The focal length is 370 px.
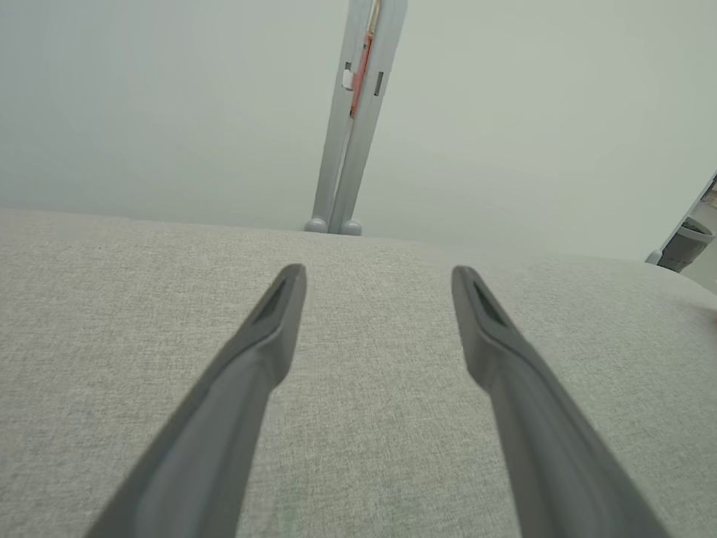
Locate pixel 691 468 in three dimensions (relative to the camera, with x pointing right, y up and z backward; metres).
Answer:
(0.212, -0.127, -0.219)

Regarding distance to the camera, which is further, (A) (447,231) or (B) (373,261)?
(A) (447,231)

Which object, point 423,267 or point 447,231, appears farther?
point 447,231

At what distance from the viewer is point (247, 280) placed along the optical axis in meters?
0.27

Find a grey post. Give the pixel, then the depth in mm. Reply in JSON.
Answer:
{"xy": [353, 111], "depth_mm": 578}

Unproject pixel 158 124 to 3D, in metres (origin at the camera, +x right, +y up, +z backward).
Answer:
(-0.286, 0.208, -0.514)

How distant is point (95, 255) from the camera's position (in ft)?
0.86

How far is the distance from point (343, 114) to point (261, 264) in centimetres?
37.5

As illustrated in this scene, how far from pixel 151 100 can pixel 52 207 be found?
8.98 inches

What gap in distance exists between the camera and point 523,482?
0.206ft

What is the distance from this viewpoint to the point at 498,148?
685 millimetres

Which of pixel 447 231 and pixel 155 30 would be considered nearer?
pixel 155 30

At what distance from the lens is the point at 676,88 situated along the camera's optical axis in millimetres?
713

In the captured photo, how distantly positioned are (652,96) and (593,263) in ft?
1.67

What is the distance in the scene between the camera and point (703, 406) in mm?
269

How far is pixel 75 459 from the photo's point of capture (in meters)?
0.15

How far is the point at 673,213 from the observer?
944mm

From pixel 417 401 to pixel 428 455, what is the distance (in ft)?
0.10
